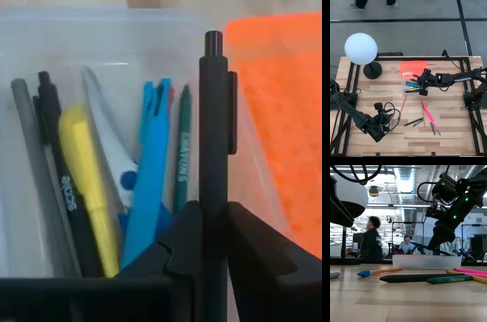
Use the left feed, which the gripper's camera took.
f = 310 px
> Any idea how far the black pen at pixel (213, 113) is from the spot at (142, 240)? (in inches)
2.9
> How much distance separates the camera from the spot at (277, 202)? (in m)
0.163
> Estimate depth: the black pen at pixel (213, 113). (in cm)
10.2
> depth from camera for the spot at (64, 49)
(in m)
0.180
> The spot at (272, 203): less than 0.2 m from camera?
Yes.
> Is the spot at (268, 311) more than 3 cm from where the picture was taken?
Yes.
